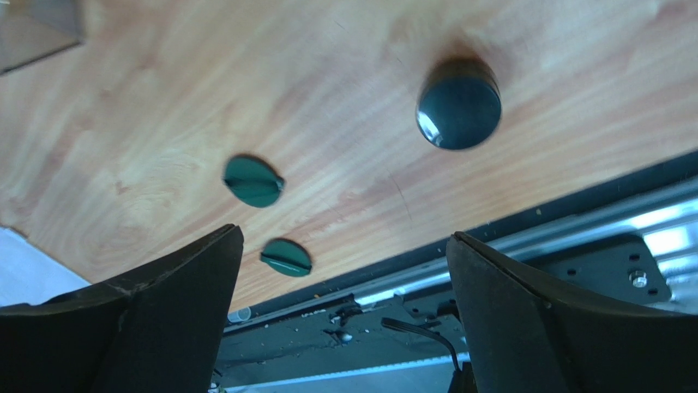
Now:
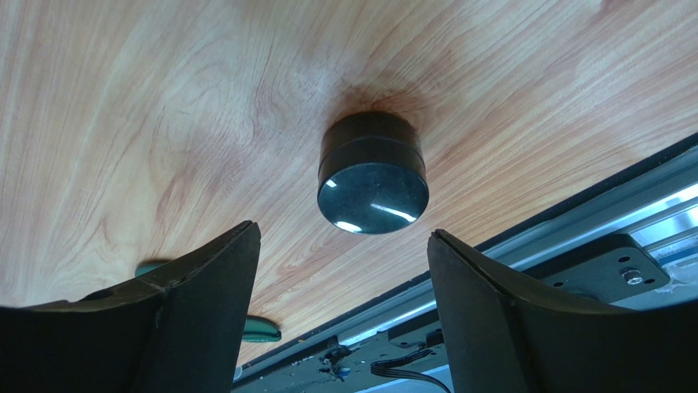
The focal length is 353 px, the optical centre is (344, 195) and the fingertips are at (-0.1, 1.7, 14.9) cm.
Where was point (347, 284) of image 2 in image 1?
[389, 228]
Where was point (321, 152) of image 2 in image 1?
[423, 84]
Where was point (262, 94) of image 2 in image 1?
[399, 24]
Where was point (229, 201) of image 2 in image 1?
[334, 112]
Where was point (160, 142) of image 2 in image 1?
[310, 45]
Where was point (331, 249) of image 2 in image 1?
[392, 184]
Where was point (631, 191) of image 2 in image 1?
[652, 198]
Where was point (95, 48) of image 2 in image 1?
out of view
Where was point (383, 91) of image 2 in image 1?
[486, 45]
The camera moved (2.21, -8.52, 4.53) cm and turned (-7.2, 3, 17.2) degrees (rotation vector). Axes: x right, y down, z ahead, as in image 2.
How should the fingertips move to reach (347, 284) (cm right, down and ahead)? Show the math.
Same point in image 1: (389, 228)
Lens distortion: small
Without the rotation = (389, 228) rotated by (7.2, -3, -17.2) degrees = (372, 172)
Parallax in y = 172 - 284 = -112 px
Pixels from centre = 172 - 195 = -23 px
Depth = (focal length × move down - pixels from centre × move ahead) / parallax = (353 × (-8.52) - (-23) × 4.53) / (-112) = (-3007.56 - (-104.19)) / (-112) = -2903.37 / (-112) = 25.9 cm
Right of the camera = (x - centre x) × depth / focal length = (347 - 344) × 25.9 / 353 = 0.2 cm
Down from the camera = (y - centre y) × depth / focal length = (284 - 195) × 25.9 / 353 = 6.5 cm
Offset = (right, down, depth) - fingertips = (0.2, 6.5, 25.9) - (-0.1, 1.7, 14.9) = (0.3, 4.8, 11.0) cm
Between the fingers? no
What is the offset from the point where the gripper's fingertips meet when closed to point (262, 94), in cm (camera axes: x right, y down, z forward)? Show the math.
Same point in image 1: (399, 24)
Lens distortion: small
Without the rotation = (399, 24) rotated by (7.2, -3, -17.2) degrees = (320, -40)
Parallax in y = -40 - 94 = -134 px
Pixels from centre = -40 - 195 = -235 px
Depth = (focal length × move down - pixels from centre × move ahead) / parallax = (353 × (-8.52) - (-235) × 4.53) / (-134) = (-3007.56 - (-1064.55)) / (-134) = -1943.01 / (-134) = 14.5 cm
Right of the camera = (x - centre x) × depth / focal length = (262 - 344) × 14.5 / 353 = -3.4 cm
Down from the camera = (y - centre y) × depth / focal length = (94 - 195) × 14.5 / 353 = -4.1 cm
Offset = (right, down, depth) - fingertips = (-3.4, -4.1, 14.5) - (-0.1, 1.7, 14.9) = (-3.3, -5.8, -0.4) cm
Between the fingers? no
